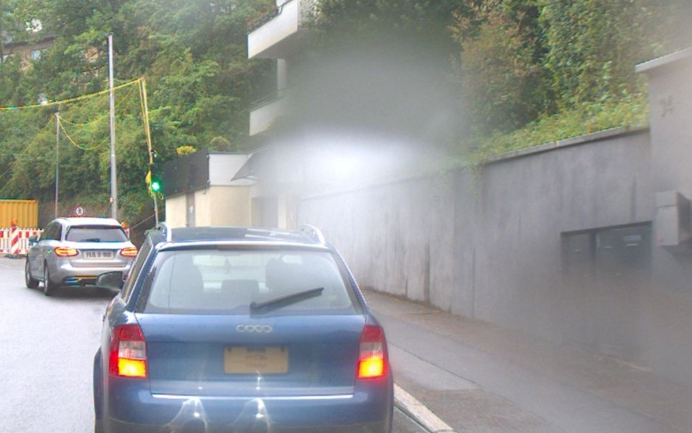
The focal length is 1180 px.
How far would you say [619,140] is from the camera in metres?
11.8

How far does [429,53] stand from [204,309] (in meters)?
16.8

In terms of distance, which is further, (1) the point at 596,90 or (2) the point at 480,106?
(2) the point at 480,106

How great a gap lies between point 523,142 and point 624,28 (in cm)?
205

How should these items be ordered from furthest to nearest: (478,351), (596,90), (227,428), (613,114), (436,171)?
(436,171) > (596,90) > (613,114) > (478,351) > (227,428)

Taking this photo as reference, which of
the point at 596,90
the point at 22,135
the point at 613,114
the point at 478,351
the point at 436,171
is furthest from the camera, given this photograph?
the point at 22,135

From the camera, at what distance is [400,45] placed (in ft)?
71.9

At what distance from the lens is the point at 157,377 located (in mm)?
5903

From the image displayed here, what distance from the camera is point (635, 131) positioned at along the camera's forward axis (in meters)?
11.5

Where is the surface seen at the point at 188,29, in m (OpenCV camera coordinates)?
(-6.98, -7.89, 52.07)

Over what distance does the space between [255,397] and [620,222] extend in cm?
657

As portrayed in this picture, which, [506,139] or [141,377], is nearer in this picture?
[141,377]

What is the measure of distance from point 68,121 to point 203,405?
50491 mm

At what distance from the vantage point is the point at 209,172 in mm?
36865

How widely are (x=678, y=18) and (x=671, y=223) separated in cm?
328

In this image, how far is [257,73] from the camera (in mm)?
49888

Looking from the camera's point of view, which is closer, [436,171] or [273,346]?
[273,346]

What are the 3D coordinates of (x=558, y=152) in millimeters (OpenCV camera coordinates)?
(2332, -671, 13294)

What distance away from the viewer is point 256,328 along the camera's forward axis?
5.99 meters

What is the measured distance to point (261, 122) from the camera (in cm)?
4289

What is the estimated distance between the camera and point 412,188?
62.4 feet

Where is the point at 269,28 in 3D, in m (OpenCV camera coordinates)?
(-2.73, -6.38, 42.05)

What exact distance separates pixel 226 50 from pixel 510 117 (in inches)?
1399
